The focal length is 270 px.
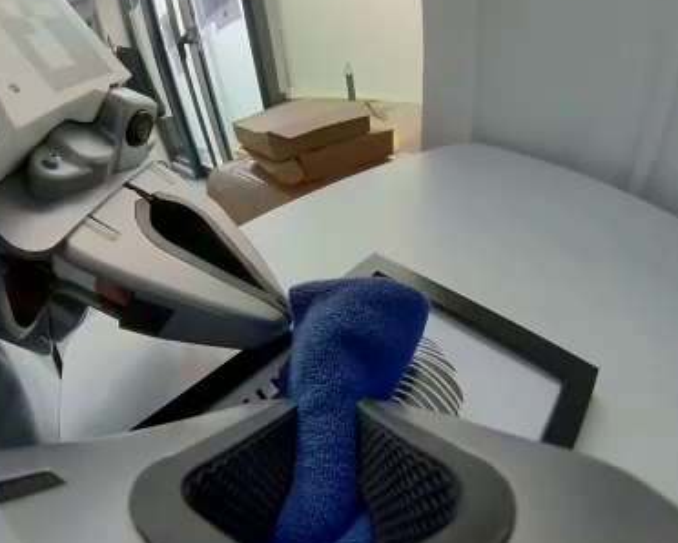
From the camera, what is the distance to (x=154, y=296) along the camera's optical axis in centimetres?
8.8

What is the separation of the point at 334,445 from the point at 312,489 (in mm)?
18

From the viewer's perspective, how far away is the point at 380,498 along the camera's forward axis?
0.077m

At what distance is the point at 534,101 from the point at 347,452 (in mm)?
483

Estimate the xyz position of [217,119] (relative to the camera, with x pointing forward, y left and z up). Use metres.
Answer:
(1.649, 0.828, 1.051)

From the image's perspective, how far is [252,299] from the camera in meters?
0.124

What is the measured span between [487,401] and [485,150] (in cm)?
39.9

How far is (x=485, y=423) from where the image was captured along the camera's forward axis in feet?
0.347

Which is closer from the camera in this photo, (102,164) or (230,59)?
(102,164)

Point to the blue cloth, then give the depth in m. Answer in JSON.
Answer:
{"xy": [349, 334], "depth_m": 0.111}

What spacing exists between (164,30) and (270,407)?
283.8 cm

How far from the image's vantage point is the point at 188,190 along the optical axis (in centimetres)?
13.5

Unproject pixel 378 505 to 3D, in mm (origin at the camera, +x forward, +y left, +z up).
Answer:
(78, -14, -79)

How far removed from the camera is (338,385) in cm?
10.3

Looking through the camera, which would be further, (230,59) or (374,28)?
(230,59)

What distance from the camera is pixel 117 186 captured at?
95mm

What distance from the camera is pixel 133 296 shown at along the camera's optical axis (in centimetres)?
8.6
